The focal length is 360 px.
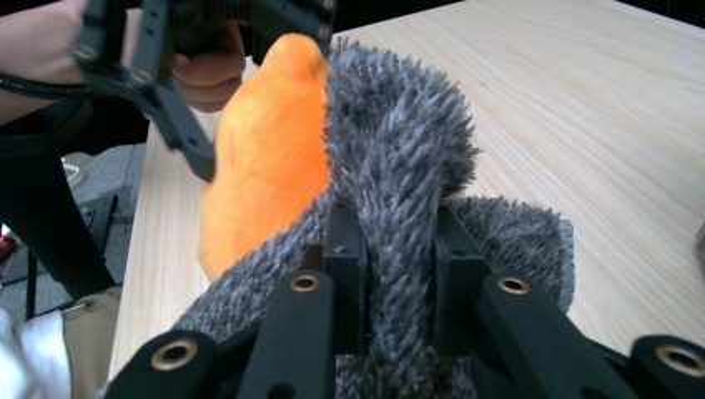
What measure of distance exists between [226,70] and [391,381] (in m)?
0.21

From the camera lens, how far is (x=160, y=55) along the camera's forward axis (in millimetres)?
158

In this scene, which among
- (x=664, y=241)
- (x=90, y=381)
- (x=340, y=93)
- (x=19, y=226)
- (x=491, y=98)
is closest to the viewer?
(x=340, y=93)

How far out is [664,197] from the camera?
0.24 meters

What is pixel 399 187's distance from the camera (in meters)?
0.08

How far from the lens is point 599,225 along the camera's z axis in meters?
0.23

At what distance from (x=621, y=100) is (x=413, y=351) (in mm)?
355

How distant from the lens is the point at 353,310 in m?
0.07

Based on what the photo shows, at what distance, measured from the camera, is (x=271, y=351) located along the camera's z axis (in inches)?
2.04

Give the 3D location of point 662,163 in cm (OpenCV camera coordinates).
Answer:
(22.7, -2.7, 26.1)

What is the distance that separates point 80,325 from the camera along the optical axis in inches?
12.41

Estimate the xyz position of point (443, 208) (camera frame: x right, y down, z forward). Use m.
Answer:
(0.024, 0.002, 0.096)

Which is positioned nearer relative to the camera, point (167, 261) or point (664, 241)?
point (664, 241)

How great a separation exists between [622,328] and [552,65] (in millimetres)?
292

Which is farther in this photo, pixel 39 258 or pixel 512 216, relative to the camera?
pixel 39 258

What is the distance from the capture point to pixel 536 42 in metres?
0.42

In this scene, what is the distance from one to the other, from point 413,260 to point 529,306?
2.5 cm

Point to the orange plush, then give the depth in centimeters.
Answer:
(266,142), 12.5 centimeters
